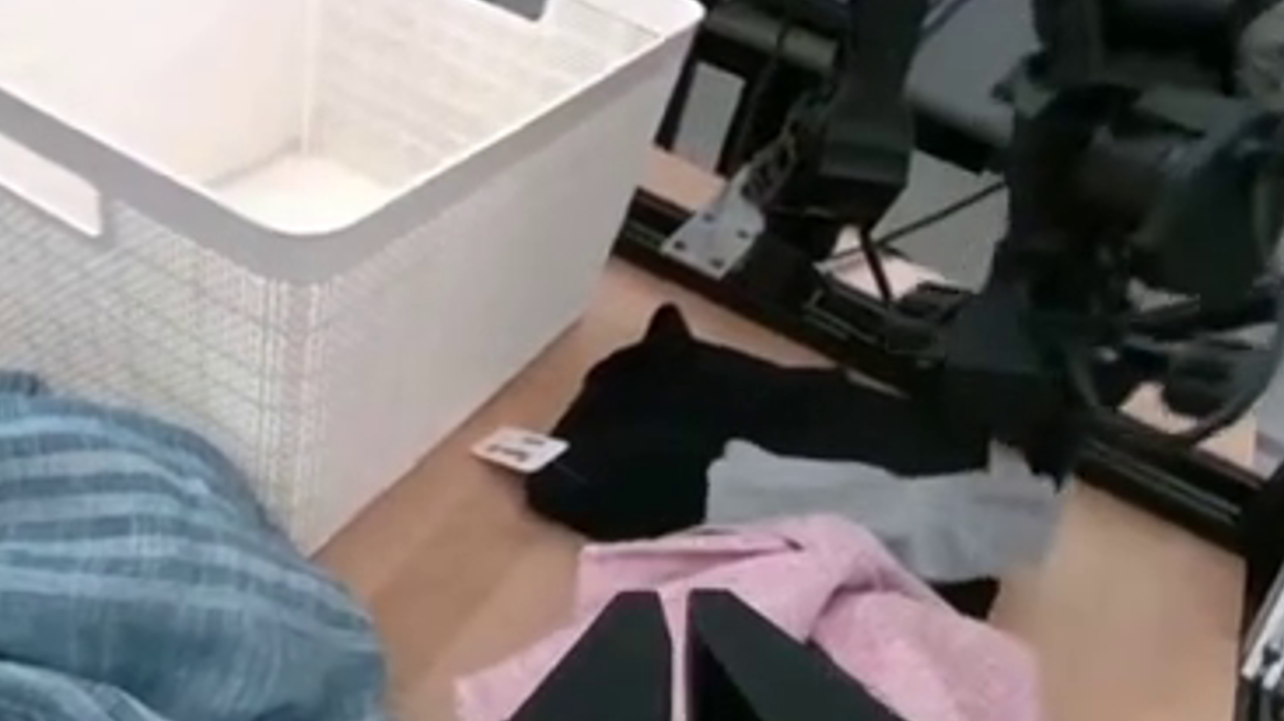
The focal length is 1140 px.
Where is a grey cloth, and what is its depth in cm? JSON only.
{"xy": [960, 526], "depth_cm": 65.0}
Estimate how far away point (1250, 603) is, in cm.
70.2
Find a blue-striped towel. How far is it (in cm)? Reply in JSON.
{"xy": [43, 677], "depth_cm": 38.2}
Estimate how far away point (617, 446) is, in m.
0.678
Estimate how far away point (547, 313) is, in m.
0.695
